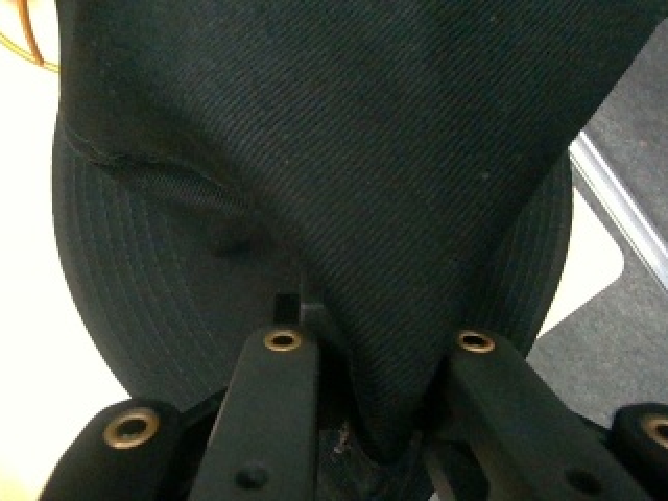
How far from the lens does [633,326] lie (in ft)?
3.91

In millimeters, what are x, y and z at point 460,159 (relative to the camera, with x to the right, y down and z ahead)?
(20, -15, 74)

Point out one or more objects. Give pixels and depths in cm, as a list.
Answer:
- hat (366, 209): 7.3 cm

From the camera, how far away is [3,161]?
395 mm

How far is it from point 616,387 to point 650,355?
0.410 ft

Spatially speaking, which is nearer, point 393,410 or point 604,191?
point 393,410

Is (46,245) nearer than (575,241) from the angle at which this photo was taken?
Yes

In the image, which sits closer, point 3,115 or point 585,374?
point 3,115

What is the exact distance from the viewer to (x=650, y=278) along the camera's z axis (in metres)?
1.23

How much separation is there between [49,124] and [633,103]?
1.50 m

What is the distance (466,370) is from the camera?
0.240ft

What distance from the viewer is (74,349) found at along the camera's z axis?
0.37 meters

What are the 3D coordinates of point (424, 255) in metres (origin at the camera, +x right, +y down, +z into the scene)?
(0.015, 0.001, 0.074)

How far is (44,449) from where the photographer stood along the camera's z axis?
0.35 metres

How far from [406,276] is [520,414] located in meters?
0.03

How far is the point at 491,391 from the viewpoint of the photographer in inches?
2.66

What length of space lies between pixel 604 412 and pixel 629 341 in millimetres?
193

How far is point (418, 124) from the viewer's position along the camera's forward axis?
7.3 cm
